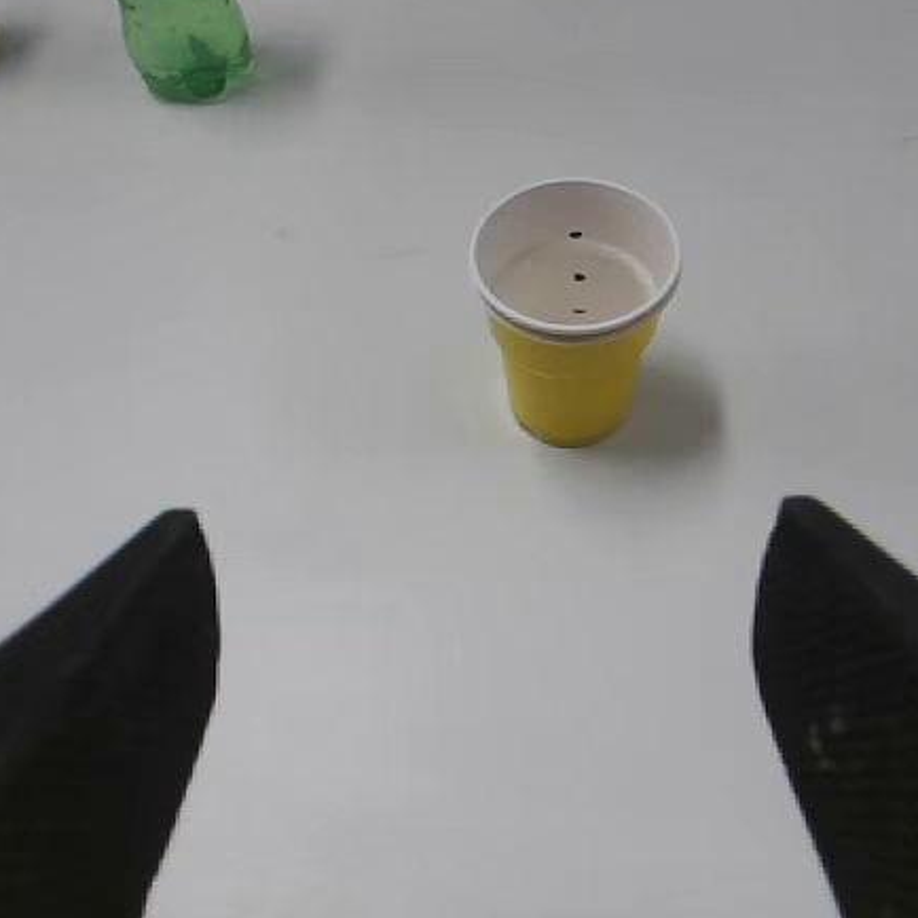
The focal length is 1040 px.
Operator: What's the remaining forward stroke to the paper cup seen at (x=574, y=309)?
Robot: 25.8 cm
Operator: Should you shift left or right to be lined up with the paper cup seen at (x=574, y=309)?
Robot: right
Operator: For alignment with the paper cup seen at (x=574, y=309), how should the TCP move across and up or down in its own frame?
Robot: right by 3.5 cm, down by 6.3 cm
